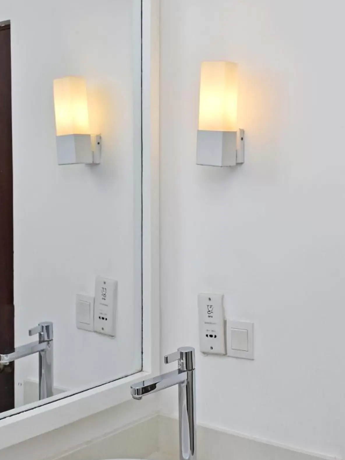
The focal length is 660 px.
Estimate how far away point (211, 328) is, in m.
1.546
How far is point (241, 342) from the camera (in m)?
1.511
